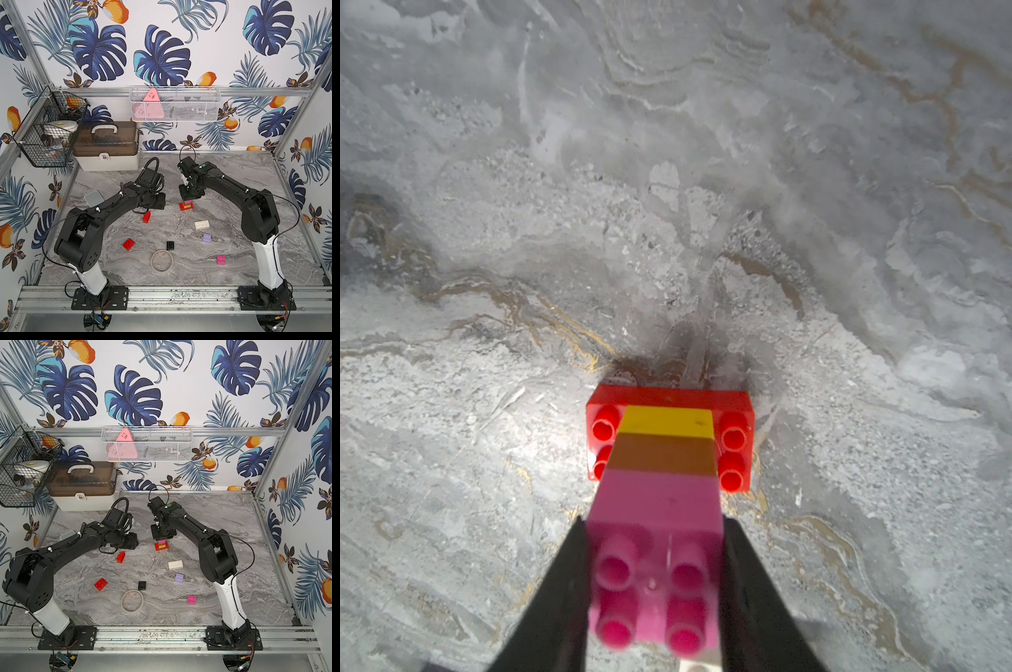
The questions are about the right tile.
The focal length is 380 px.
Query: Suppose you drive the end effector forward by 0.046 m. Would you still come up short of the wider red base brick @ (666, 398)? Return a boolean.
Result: true
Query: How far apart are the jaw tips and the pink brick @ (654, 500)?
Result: Around 1.1 cm to the pink brick @ (654, 500).
